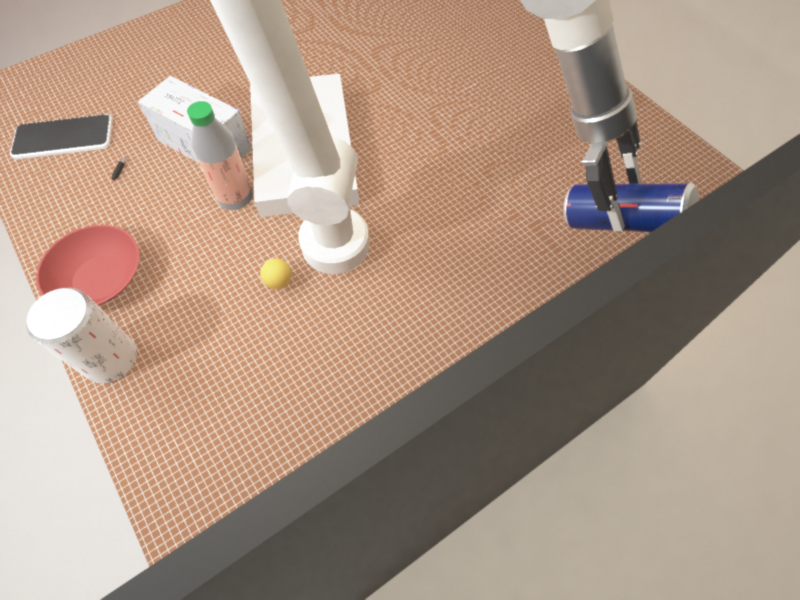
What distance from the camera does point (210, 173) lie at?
2.391 ft

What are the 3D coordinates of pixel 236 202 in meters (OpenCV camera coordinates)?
(-0.230, -0.137, 0.782)

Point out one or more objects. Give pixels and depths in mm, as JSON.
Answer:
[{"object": "phone", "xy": [62, 136], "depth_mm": 855}, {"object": "bowl", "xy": [90, 263], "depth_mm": 747}]

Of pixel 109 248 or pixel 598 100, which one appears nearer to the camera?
pixel 598 100

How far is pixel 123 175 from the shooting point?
827mm

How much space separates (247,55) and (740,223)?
1.331 feet

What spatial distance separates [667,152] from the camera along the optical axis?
843 mm

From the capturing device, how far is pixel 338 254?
714mm

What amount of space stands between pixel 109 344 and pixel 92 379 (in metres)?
0.066

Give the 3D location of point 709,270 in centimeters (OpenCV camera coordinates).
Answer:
(26.1, -2.5, 46.9)

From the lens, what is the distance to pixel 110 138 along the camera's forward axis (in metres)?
0.861

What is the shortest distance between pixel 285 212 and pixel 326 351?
224mm

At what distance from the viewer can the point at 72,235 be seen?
737 millimetres

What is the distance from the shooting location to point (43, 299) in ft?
1.918

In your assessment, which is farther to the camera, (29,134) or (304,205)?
(29,134)

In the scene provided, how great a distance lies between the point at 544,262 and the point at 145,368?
20.74 inches

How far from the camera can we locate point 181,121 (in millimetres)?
773

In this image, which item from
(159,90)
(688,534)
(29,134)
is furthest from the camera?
(688,534)
